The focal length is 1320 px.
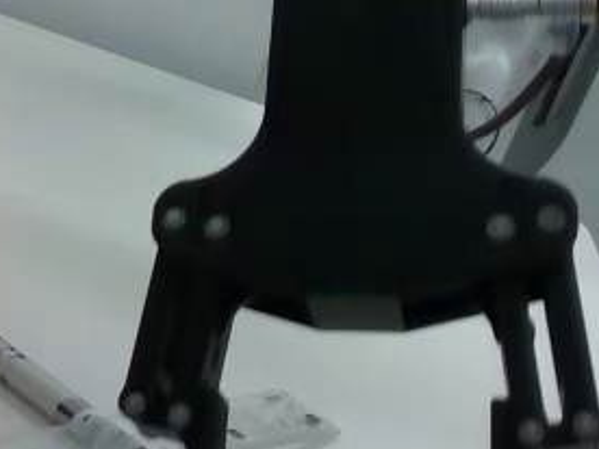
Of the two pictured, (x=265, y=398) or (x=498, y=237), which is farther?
(x=265, y=398)

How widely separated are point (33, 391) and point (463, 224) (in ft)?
0.649

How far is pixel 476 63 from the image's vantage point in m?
1.967

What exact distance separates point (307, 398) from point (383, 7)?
25.1 centimetres

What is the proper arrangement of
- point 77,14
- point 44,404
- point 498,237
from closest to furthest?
point 498,237, point 44,404, point 77,14

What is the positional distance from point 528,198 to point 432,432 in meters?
0.257

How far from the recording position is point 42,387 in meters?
0.426

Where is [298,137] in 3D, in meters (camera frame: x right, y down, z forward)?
(0.000, -0.019, 0.286)

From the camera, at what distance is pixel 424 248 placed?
278 mm

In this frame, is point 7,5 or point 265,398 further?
point 7,5

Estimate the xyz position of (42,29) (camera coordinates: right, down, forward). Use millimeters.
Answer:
(-164, -126, 836)

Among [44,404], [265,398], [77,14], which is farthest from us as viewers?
[77,14]

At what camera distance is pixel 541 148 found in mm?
2159

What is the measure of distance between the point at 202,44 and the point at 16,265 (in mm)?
385

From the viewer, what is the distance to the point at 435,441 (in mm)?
514

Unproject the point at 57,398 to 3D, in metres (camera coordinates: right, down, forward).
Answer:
(-0.078, 0.056, 0.423)

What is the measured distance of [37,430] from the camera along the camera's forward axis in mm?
390

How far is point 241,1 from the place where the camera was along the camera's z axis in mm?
868

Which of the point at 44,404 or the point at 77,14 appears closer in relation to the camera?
the point at 44,404

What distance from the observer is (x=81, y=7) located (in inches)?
34.35

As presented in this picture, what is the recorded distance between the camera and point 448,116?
11.13 inches

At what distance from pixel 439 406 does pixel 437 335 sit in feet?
0.228

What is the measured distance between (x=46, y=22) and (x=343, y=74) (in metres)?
0.628
